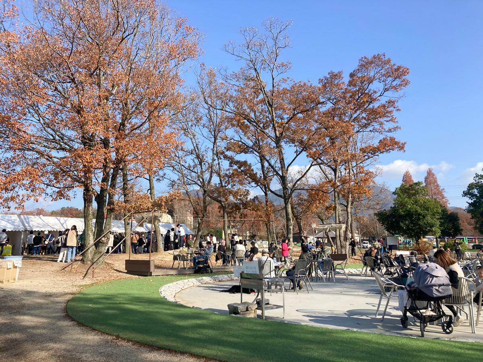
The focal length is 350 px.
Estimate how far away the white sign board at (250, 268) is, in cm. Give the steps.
Endpoints: (242, 267), (258, 267)
Physical span ≈ 34.9 cm
Apparent span = 258 - 242 = 16 px
Depth = focal length * physical span / apparent span = 350 * 34.9 / 16 = 763.4 cm
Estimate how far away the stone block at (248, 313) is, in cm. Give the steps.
Endpoints: (238, 315), (256, 312)
Physical span ≈ 36.3 cm
Apparent span = sqrt((256 - 238)^2 + (315 - 312)^2) = 18 px
Depth = focal length * physical span / apparent span = 350 * 36.3 / 18 = 705.8 cm
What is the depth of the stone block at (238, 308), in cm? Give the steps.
Endpoints: (227, 308), (246, 308)
Physical span ≈ 37.3 cm
Apparent span = 246 - 227 = 19 px
Depth = focal length * physical span / apparent span = 350 * 37.3 / 19 = 687.1 cm
